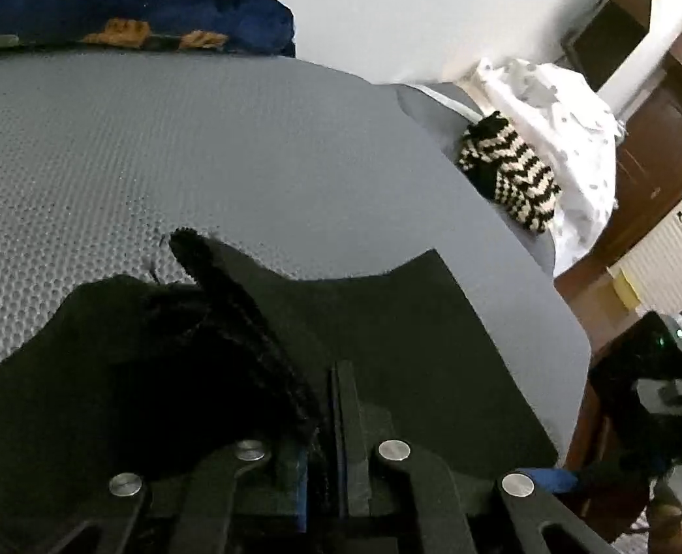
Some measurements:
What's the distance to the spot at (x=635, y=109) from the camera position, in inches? 120.0 in.
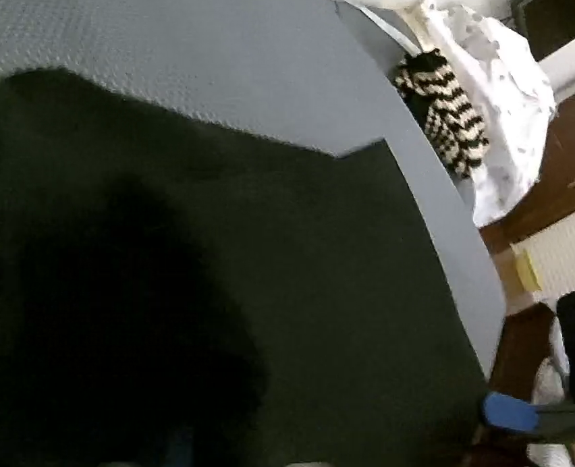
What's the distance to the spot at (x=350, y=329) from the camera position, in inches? 7.8 in.
